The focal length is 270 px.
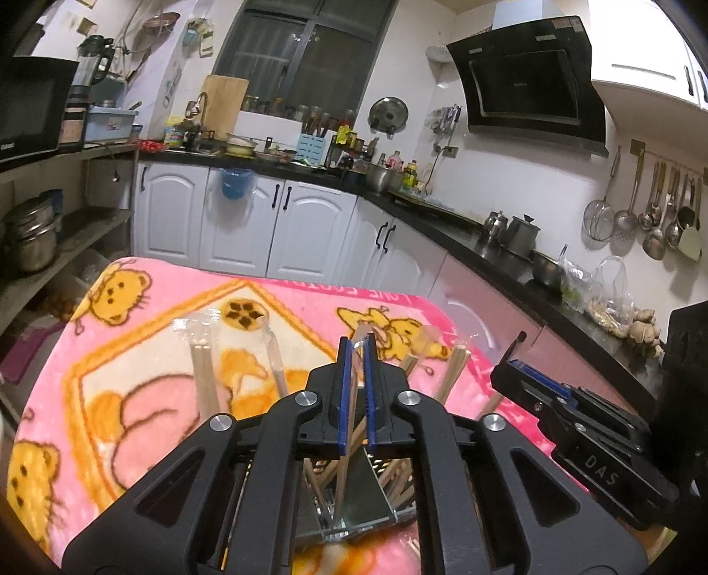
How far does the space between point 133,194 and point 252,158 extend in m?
0.695

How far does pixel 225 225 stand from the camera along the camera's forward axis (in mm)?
1325

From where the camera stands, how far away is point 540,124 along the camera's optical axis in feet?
2.808

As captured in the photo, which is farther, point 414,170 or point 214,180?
point 414,170

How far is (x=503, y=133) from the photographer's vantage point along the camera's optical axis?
1.122 metres

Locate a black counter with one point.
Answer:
[505, 257]

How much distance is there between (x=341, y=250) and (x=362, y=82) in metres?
1.348

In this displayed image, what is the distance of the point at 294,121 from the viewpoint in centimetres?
164.7

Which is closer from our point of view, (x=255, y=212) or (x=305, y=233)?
(x=255, y=212)

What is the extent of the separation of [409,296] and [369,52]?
6.640ft

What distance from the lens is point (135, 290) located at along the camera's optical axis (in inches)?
14.90

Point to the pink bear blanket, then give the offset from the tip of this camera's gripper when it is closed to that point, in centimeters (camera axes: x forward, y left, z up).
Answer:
(146, 354), offset (15.5, 28.4, -6.5)

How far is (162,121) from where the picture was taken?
1.231 metres

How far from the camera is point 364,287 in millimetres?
1296

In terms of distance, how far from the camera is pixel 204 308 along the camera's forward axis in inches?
16.53

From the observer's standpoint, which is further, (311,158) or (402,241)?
(311,158)

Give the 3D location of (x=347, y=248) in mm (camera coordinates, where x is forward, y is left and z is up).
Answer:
(1544, 34, 190)

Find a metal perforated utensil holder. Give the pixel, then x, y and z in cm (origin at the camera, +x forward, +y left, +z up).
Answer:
(354, 508), at (16.0, 0.0, -17.9)

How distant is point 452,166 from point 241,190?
4.207 ft

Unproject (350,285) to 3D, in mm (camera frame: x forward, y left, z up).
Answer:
(1445, 18, -20)
